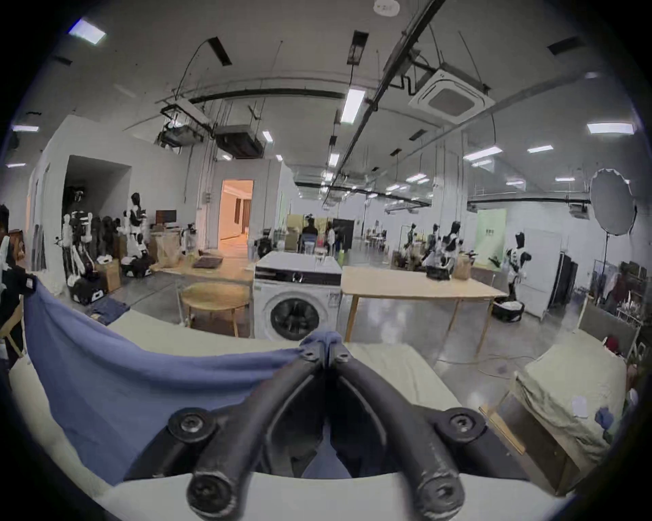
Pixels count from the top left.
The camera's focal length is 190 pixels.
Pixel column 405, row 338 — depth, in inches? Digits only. 80
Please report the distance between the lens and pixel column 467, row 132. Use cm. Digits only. 432
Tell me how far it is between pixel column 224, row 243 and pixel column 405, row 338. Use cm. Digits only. 648
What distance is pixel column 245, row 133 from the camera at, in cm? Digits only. 396
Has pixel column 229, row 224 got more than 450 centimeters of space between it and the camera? yes
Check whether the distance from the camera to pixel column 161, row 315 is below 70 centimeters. no
